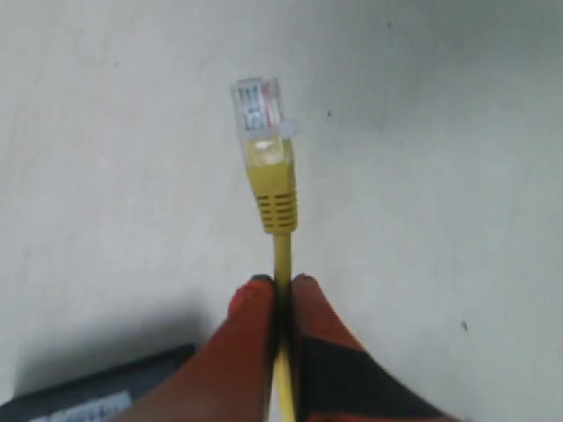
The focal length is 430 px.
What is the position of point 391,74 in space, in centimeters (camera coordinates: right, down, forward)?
(5.0, -5.3, 19.7)

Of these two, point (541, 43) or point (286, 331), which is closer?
point (286, 331)

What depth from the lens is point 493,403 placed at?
0.596 ft

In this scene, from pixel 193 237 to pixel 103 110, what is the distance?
75 millimetres

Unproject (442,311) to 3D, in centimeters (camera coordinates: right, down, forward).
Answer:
(7.0, 5.2, 18.7)

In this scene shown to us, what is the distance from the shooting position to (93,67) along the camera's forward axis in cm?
20.9

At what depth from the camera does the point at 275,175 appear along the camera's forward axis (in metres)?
0.100

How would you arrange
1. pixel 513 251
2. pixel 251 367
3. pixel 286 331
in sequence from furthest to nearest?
pixel 513 251, pixel 286 331, pixel 251 367

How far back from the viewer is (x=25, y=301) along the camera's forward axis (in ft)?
0.649

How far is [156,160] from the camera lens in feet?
0.665

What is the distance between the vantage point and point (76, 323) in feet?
0.639

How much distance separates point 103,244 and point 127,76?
0.080 meters

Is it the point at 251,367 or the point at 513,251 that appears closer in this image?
the point at 251,367

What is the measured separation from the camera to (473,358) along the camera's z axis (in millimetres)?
184

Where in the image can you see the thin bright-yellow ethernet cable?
[273,180]

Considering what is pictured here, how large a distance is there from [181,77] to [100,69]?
0.040 m

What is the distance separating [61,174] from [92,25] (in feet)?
0.242

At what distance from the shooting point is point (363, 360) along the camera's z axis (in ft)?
0.254
